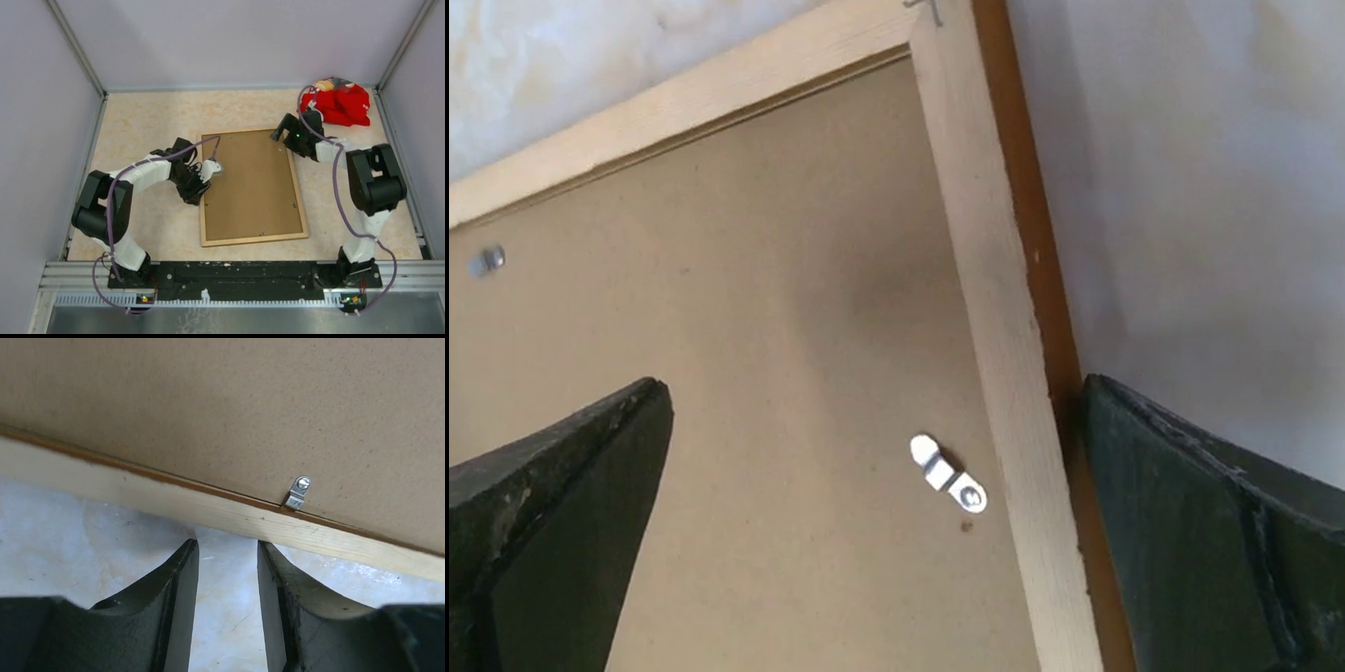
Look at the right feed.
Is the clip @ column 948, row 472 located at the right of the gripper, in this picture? yes
